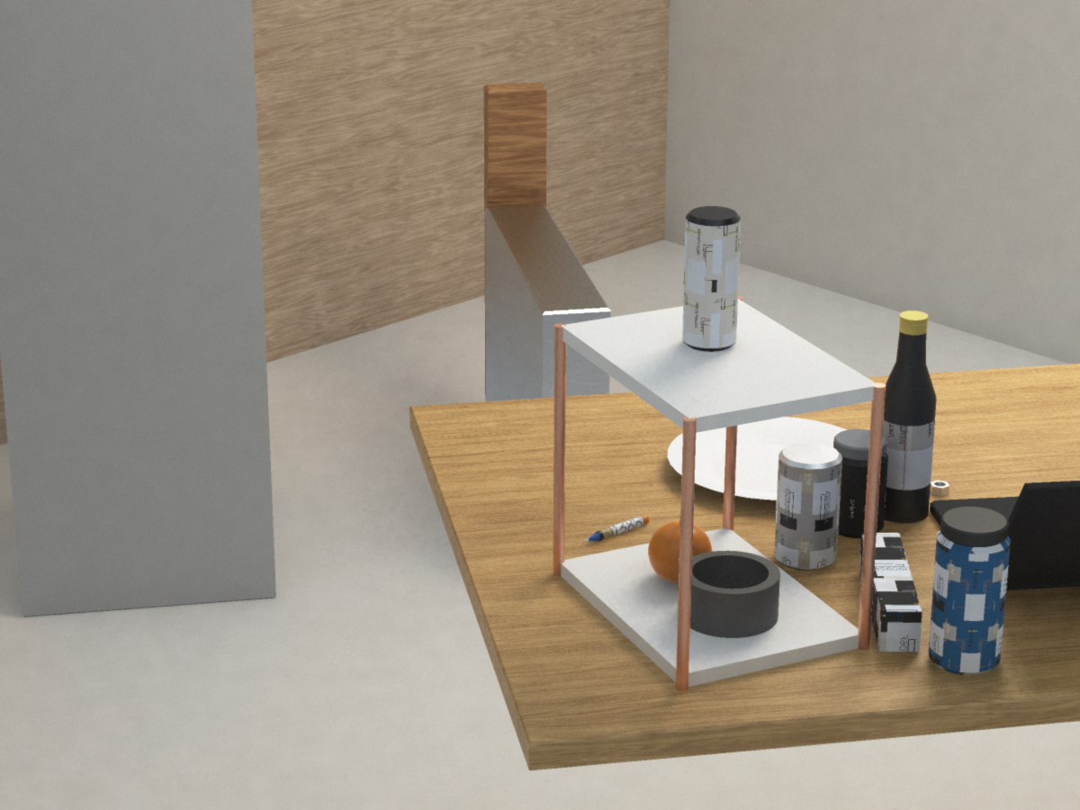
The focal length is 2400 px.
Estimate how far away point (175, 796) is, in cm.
355.6
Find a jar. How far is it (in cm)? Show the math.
Location: (969, 590)
Edge pixels: (962, 674), (976, 507)
Span in pixels = √((976 - 962)² + (674 - 507)²) = 168 px
Real span ≈ 16.1 cm
Distance = focal length · real span / span in pixels = 2400 · 16.1 / 168 = 230.0 cm
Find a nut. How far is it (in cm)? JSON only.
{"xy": [940, 488], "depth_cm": 269.1}
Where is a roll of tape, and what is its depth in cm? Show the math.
Location: (733, 594)
Edge pixels: (691, 593), (778, 595)
Span in pixels = √((778 - 691)² + (595 - 593)²) = 87 px
Real span ≈ 8.6 cm
Distance = focal length · real span / span in pixels = 2400 · 8.6 / 87 = 237.2 cm
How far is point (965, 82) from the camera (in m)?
5.253
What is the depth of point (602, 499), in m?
2.681
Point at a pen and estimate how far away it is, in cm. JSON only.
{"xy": [619, 528], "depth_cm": 259.1}
